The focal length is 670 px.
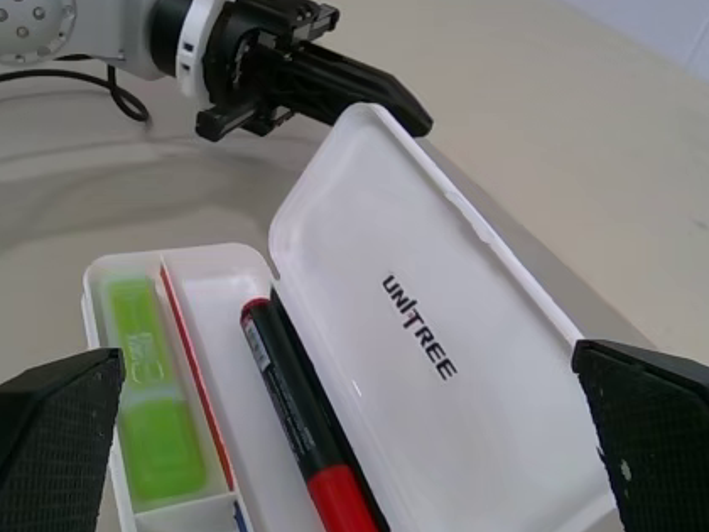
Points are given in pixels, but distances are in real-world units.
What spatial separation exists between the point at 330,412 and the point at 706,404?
19.3cm

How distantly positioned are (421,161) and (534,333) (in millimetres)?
79

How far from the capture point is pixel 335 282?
0.910 ft

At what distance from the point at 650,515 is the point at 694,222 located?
1.418ft

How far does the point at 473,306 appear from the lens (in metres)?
0.221

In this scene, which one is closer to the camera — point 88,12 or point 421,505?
point 421,505

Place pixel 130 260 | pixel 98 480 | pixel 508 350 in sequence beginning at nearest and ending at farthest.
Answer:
pixel 98 480, pixel 508 350, pixel 130 260

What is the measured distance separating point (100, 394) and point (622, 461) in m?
0.072

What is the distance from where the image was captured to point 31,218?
34.5cm

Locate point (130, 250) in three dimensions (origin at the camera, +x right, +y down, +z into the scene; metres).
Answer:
(-0.117, -0.008, 0.340)

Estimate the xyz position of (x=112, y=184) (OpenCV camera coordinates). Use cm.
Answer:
(-14.1, -4.7, 38.0)

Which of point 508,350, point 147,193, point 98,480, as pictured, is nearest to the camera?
point 98,480

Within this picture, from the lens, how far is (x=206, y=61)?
317 mm

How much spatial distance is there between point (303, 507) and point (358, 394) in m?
0.048

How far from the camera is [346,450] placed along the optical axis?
24.6cm

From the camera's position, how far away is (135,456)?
0.229m

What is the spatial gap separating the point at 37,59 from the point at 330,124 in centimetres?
14.5

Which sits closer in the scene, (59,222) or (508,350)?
(508,350)

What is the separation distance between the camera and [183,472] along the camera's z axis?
0.747 feet

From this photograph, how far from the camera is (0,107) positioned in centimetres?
42.3

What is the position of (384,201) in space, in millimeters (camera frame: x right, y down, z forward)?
(11, -24, 262)

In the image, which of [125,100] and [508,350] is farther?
[125,100]

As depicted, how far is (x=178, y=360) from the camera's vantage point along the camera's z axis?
27.0 centimetres
